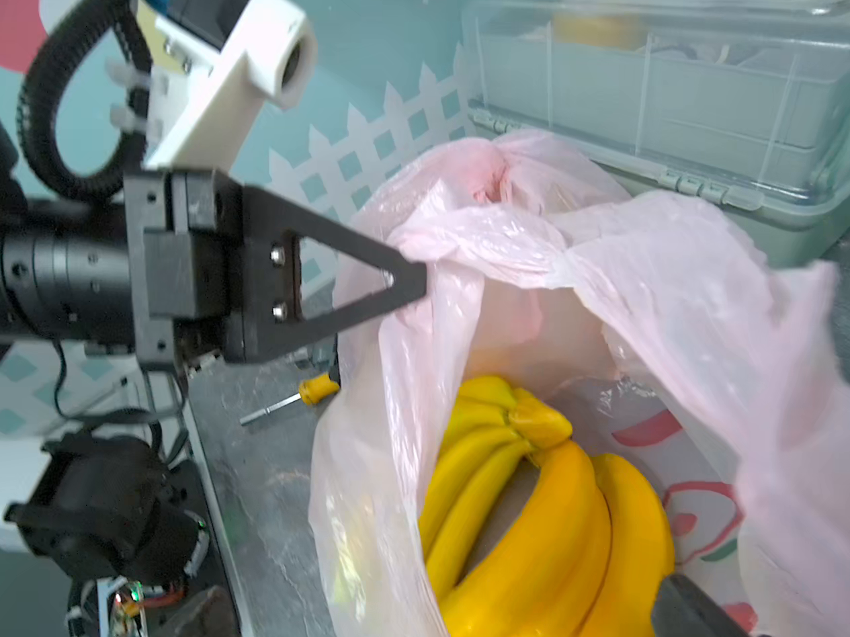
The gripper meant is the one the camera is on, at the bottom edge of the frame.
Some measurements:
> Give the lateral move that would center the gripper on the banana at [534, 537].
57 mm to the right
> Exercise: find the lateral displacement from the fingertips to the small screwdriver at [314, 390].
138 mm to the left
> For this image, determine the depth of the small screwdriver at [314, 390].
500 mm
